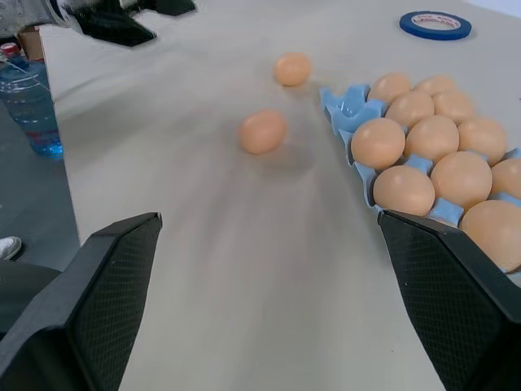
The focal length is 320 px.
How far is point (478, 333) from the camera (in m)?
0.060
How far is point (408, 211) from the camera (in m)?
0.216
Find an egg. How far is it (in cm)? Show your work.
Location: (378, 140)
Edges: (356, 131), (401, 154)
Apparent size = sqrt((401 - 356)**2 + (154 - 131)**2) = 51 px
True size ~ 3.9 cm
Depth = focal length * true size / apparent size = 320 * 3.9 / 51 = 24.5 cm
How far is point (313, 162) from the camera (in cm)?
30.0
